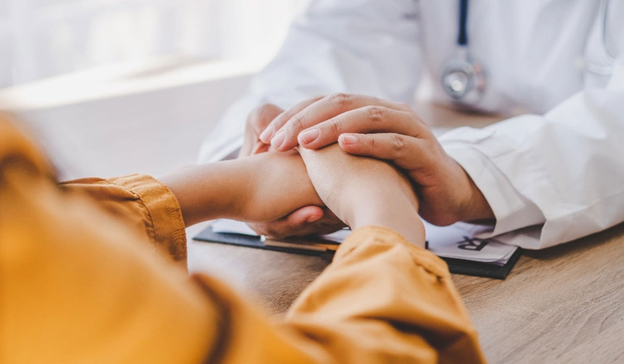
Input: What's the distance to the clipboard from the camera position?
Output: about 67.5 cm
Input: How far is the white paper seen at column 437, row 241 located from the stethoscope chest piece seen at column 463, row 78?
Output: about 34.1 cm
Input: How far is the stethoscope chest piece seen at column 463, row 78 beyond the spot at column 430, row 208 as seen from the camera?
Output: about 30.2 cm
Input: I want to know how far the white paper is from the camera.
Output: about 68.5 cm
Input: How far away from the viewer does the spot at column 278, row 72 sit?
Output: about 93.3 cm
Input: is the spot at column 2, row 222 nearer to camera compared to the spot at column 379, row 246
Answer yes or no.
Output: yes
Input: What is the Euclidean distance between the spot at column 2, row 222 and the spot at column 278, row 72?
Output: about 55.0 cm
